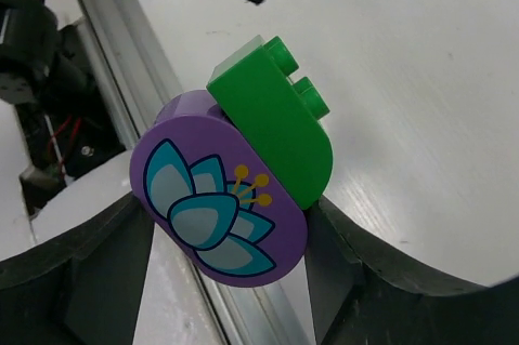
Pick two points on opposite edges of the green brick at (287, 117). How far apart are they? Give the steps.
Real span ≈ 2.5 cm
Edges: (251, 145), (318, 94)
Span in the image = √((318 - 251)² + (145 - 94)²) = 84 px
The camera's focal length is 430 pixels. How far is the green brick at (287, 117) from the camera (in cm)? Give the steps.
Depth = focal length × real span / span in the image = 430 × 2.5 / 84 = 12.8 cm
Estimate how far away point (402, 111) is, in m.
0.39
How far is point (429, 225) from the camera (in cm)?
34.9
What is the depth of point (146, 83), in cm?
48.6
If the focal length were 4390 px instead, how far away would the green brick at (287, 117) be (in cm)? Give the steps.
Depth = focal length × real span / span in the image = 4390 × 2.5 / 84 = 130.7 cm
